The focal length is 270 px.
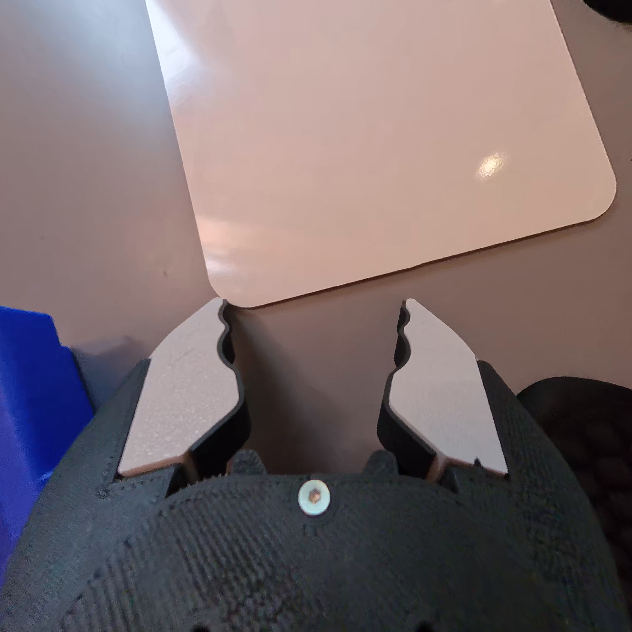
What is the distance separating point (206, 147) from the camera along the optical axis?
0.149 meters

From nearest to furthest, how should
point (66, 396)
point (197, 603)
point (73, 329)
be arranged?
point (197, 603) → point (66, 396) → point (73, 329)

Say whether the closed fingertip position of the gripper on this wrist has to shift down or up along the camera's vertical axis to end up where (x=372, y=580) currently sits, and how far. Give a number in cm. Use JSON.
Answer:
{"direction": "down", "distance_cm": 4.9}

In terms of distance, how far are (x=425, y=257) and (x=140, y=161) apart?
0.550 feet

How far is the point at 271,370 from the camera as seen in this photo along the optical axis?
0.140 meters

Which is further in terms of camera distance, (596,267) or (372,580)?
(596,267)

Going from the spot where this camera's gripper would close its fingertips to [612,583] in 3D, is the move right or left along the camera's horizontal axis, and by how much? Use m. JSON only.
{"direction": "right", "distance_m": 0.049}

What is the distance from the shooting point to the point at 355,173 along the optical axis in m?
0.148

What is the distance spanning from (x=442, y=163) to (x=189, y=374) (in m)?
0.165

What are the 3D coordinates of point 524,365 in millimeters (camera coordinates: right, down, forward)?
(111, 26, 141)

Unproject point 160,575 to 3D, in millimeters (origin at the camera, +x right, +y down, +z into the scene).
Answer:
(-24, 40, 41)

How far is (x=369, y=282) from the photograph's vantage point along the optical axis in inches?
5.68

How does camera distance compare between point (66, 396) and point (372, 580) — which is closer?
point (372, 580)

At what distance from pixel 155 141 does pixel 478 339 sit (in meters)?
0.209

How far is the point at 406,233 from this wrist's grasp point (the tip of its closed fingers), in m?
0.062

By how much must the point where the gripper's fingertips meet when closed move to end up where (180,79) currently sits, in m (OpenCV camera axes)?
(-0.077, -0.126, 0.007)

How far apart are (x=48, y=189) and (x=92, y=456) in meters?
0.165

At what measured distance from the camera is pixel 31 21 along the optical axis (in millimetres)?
154

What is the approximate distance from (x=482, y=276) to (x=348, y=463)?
0.404 ft

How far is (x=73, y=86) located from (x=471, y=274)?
9.78 inches

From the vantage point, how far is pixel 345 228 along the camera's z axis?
0.146m

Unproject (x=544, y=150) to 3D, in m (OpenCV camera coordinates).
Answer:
(0.129, -0.094, 0.150)

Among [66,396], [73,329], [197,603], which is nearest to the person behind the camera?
[197,603]

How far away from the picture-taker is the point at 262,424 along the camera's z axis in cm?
13.8

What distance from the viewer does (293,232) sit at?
0.145 metres

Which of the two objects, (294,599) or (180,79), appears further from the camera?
(180,79)

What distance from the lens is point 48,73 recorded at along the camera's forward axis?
0.152 metres
